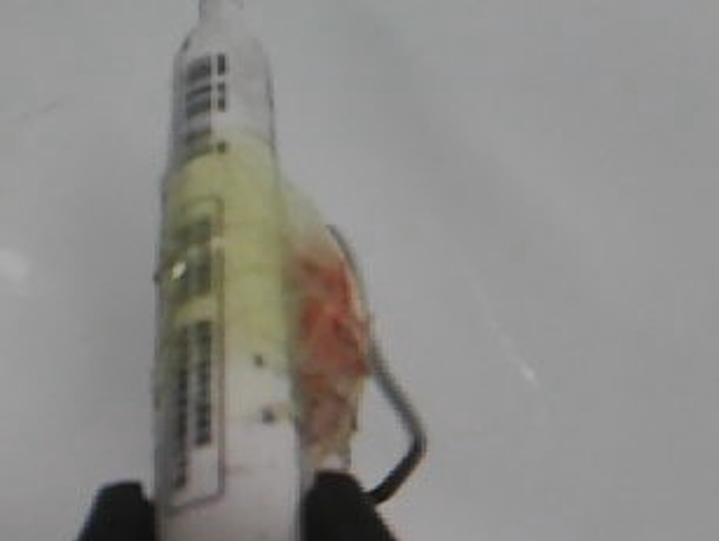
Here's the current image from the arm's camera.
What's the front-to-back distance from pixel (169, 336) to pixel (659, 373), relative to the camera? Close to 13.0 centimetres.
Range to pixel (670, 85)? It's 25.6 centimetres away.
Estimate the real-world distance between pixel (169, 336) and pixel (24, 228). Around 17.7 centimetres.
Estimate the real-world distance between pixel (659, 373) and pixel (670, 85). About 6.2 centimetres apart.
Estimate the camera's range to pixel (50, 165). Depth: 28.4 centimetres.
I'd like the distance from the camera to pixel (24, 228). The depth is 28.2 centimetres.
